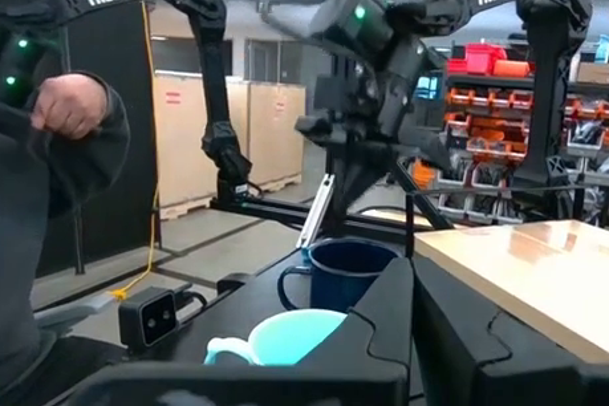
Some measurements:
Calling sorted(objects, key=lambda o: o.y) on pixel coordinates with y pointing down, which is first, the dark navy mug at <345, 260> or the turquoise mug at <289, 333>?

the dark navy mug

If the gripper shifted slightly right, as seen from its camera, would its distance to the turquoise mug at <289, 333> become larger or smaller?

larger

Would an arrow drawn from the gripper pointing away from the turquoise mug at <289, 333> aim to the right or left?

right

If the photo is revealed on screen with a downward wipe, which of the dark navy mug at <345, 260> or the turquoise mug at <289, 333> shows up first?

the dark navy mug

